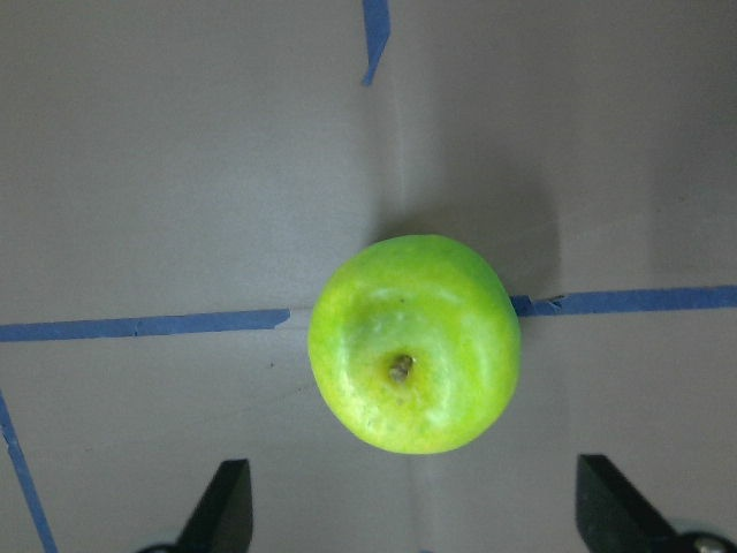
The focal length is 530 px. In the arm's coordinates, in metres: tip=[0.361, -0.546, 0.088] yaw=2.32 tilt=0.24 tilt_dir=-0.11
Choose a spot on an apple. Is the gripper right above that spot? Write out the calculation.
Apple: pixel (412, 336)
Where the gripper would land: (419, 428)
Error right in the image ≈ -0.003 m
Error up in the image ≈ 0.032 m
Image right, in the arm's axes = (cos(yaw), sin(yaw)) = (cos(2.32), sin(2.32)) = (-0.681, 0.732)
Image up, in the arm's axes = (-sin(yaw), cos(yaw)) = (-0.732, -0.681)
Move = error right × image right + error up × image up = -0.003 × (-0.681, 0.732) + 0.032 × (-0.732, -0.681) = (-0.021, -0.024) m
Target = tip + move = (0.361, -0.546) + (-0.021, -0.024) = (0.340, -0.570) m
Distance to move = √((-0.021)² + (-0.024)²) = 0.032 m
Lined up (within 0.02 m)? 0.032 ≥ 0.02, so no
